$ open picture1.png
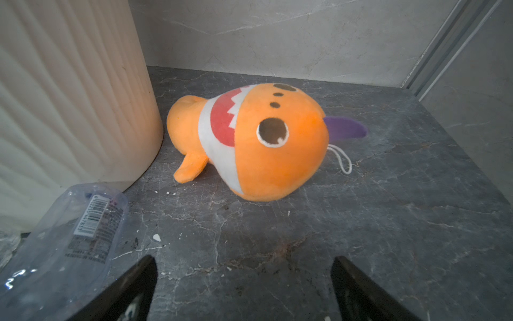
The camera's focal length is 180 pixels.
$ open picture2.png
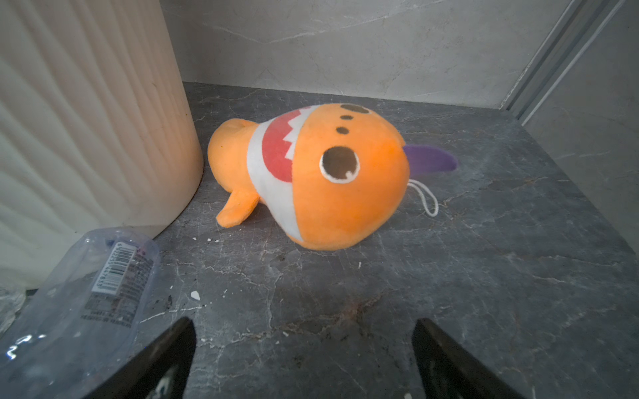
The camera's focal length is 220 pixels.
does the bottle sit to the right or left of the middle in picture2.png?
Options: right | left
left

